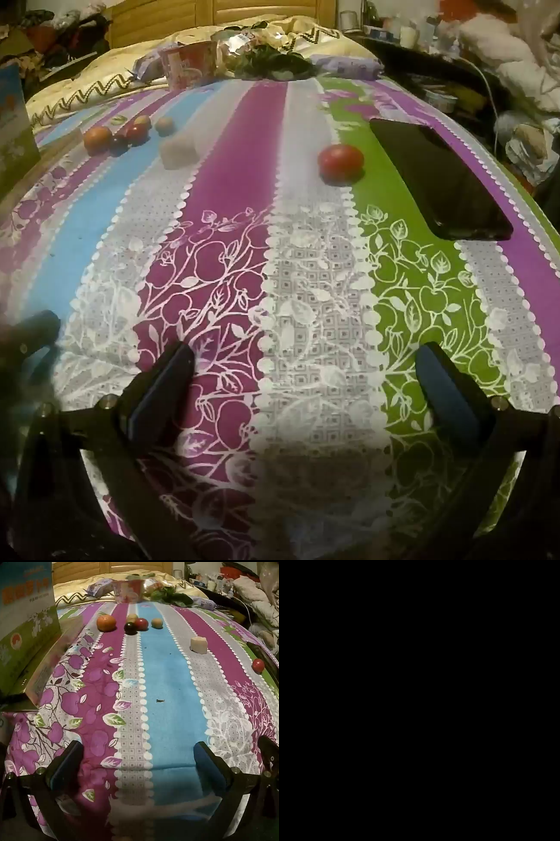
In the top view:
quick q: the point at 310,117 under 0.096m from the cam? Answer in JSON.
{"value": false}
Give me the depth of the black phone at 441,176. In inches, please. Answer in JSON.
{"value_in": 6}
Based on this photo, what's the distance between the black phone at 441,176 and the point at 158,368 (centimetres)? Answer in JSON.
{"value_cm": 21}
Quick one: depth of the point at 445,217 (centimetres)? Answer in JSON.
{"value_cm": 14}
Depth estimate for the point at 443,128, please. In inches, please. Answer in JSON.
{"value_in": 9}
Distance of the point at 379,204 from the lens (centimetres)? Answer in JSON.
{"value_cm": 15}
